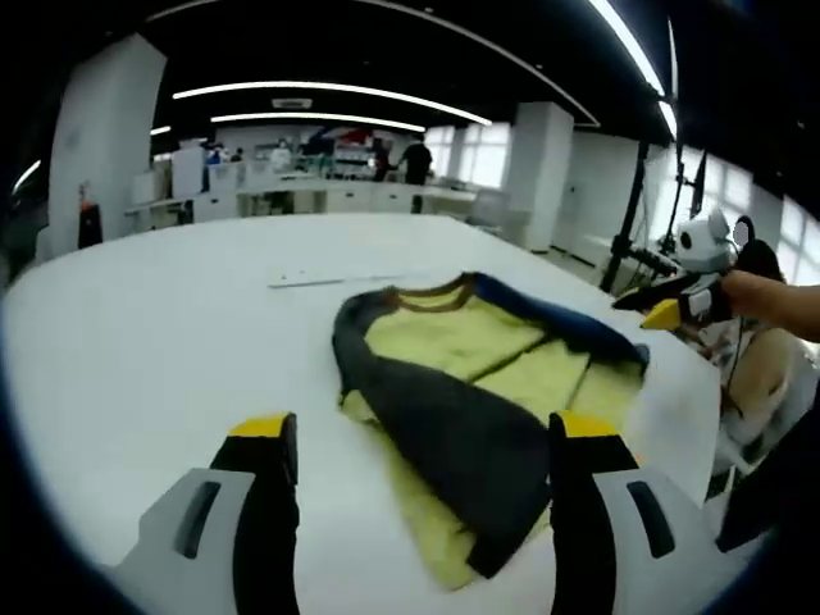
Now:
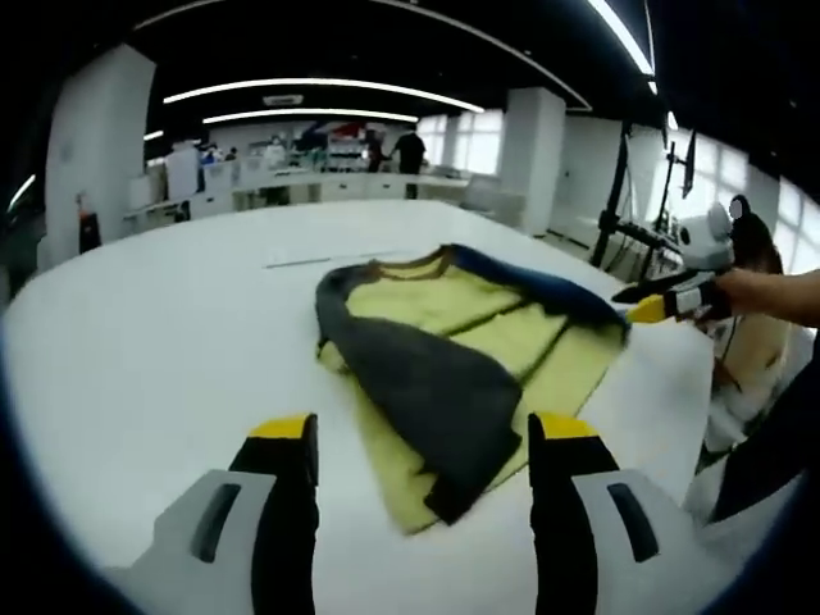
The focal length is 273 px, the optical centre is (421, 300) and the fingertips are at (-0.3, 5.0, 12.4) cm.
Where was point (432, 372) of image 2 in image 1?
[463, 422]
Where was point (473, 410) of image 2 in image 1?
[508, 466]
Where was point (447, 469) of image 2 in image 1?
[485, 528]
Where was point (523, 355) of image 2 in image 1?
[552, 401]
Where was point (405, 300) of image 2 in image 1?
[427, 336]
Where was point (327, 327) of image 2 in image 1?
[347, 368]
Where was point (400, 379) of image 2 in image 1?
[431, 431]
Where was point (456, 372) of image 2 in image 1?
[487, 422]
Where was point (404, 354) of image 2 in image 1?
[431, 402]
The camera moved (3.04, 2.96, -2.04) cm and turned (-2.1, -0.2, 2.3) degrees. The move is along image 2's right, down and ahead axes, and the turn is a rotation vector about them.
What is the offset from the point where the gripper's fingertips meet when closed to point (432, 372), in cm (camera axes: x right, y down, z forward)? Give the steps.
Same point in image 1: (463, 422)
Lens distortion: too large to triangulate
Estimated depth ≈ 20.2 cm
Right of the camera ≈ 0.8 cm
Down from the camera ≈ 5.5 cm
Offset = (right, down, depth) - fingertips = (0.8, 5.5, 20.2) - (-0.3, 5.0, 12.4) = (1.1, 0.5, 7.8) cm
Between the fingers? no
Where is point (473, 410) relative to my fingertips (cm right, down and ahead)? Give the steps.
Same point in image 1: (508, 466)
Lens distortion: too large to triangulate
Estimated depth ≈ 17.4 cm
Right of the camera ≈ 3.6 cm
Down from the camera ≈ 7.6 cm
Offset = (right, down, depth) - fingertips = (3.6, 7.6, 17.4) - (-0.3, 5.0, 12.4) = (3.9, 2.6, 5.0) cm
Between the fingers? no
